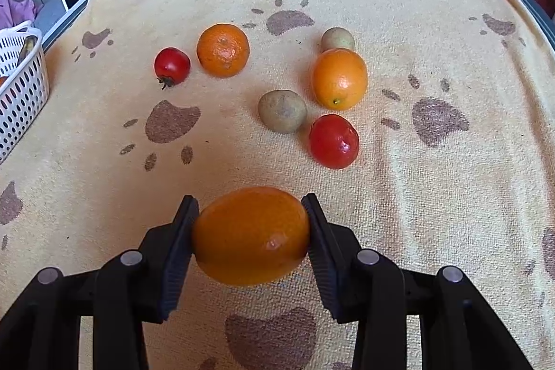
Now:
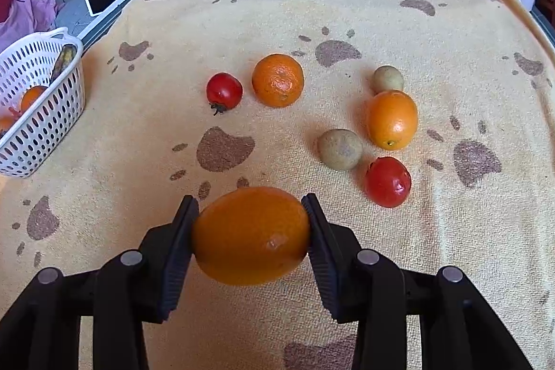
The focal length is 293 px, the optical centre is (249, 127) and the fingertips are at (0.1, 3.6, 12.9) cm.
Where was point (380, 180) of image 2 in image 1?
[322, 138]
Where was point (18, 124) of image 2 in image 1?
out of view
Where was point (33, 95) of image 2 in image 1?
out of view
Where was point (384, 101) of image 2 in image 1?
[327, 59]
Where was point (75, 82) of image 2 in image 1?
[36, 71]
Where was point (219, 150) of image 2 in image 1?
[166, 122]
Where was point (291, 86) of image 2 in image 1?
[234, 53]
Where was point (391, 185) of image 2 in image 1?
[335, 144]
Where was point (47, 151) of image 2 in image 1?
[14, 139]
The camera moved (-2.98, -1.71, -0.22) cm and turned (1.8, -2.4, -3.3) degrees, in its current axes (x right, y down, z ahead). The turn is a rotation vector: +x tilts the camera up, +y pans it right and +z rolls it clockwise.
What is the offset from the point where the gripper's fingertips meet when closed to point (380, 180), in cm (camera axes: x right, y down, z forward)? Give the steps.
In image 1: (322, 138)
Lens distortion: too large to triangulate
Estimated depth ≈ 15.2 cm
Right of the camera ≈ 7.4 cm
Down from the camera ≈ 3.0 cm
Offset = (right, down, depth) - fingertips = (7.4, 3.0, 15.2) - (0.1, 3.6, 12.9) = (7.3, -0.6, 2.3) cm
Is that point where the fingertips would close? no
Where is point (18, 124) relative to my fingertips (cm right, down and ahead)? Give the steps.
In image 1: out of view, so can't triangulate
Estimated depth ≈ 17.5 cm
Right of the camera ≈ -17.9 cm
Down from the camera ≈ -0.2 cm
Offset = (right, down, depth) - fingertips = (-17.9, -0.2, 17.5) - (0.1, 3.6, 12.9) = (-18.0, -3.8, 4.6) cm
Is that point where the fingertips would close? no
